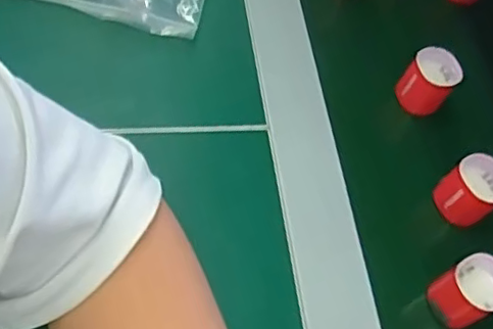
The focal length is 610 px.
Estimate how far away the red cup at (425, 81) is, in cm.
40.5
